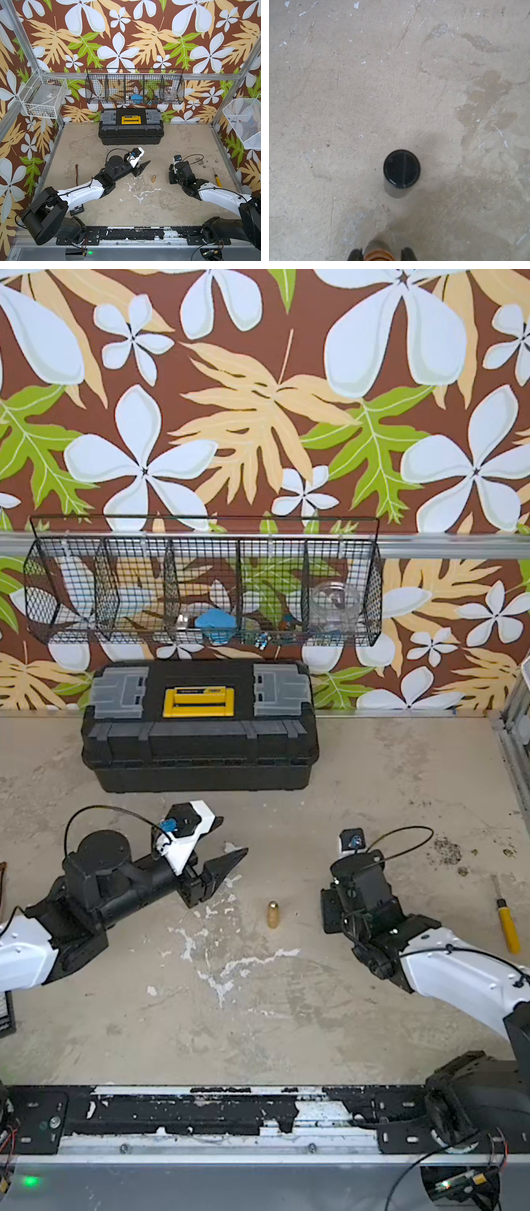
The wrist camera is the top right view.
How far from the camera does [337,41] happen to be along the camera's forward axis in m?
0.197

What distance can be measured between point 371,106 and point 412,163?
0.258 feet

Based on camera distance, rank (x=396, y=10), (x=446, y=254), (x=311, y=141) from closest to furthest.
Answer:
(x=446, y=254) < (x=311, y=141) < (x=396, y=10)

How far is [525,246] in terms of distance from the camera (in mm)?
145

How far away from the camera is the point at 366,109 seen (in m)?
0.174

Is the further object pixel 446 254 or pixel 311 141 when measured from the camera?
pixel 311 141

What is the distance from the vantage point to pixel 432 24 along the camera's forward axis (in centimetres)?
21.2

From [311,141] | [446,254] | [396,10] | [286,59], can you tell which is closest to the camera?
[446,254]

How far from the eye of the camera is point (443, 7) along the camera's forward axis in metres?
0.221

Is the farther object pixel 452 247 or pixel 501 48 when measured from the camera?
pixel 501 48

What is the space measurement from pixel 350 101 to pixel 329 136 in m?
0.033

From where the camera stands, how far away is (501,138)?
0.173m

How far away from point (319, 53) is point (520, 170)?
0.623 ft

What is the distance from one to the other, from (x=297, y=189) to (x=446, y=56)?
164 mm

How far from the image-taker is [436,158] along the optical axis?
16.3 centimetres

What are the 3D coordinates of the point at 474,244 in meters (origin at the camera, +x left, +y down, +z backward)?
(-0.049, 0.071, -0.143)

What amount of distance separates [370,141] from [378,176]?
2.6 centimetres

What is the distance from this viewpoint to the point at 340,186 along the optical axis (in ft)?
0.491

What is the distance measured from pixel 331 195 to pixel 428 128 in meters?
0.089

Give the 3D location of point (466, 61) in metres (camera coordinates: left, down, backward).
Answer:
(-0.059, -0.057, -0.198)

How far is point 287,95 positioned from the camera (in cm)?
17.3

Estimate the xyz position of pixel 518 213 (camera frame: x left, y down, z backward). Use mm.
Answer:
(-82, 54, -153)

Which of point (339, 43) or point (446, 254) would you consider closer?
point (446, 254)
